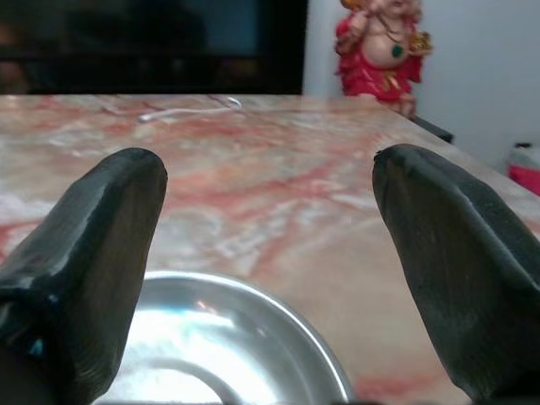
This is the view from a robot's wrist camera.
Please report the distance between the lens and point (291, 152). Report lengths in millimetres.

About 539 millimetres.

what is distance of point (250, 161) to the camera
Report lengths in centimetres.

About 50.1 centimetres.

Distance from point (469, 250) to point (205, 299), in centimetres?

About 18.9 centimetres.

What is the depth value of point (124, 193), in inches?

About 2.8 inches.

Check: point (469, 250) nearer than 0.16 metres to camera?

Yes.

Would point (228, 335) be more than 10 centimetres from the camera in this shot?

Yes.

